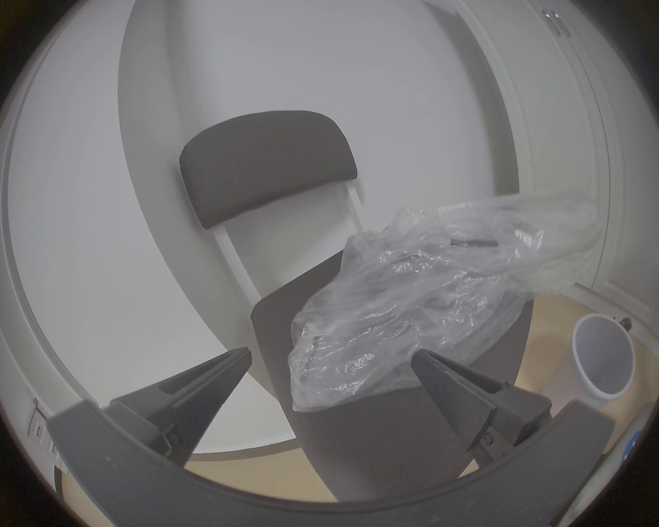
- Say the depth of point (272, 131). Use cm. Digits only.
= 30.4
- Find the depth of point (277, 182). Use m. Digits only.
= 0.326
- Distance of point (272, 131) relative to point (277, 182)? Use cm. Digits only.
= 11.6
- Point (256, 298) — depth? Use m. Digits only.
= 0.344
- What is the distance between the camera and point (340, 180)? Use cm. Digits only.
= 41.1
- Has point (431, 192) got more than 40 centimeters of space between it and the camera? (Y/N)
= Y.
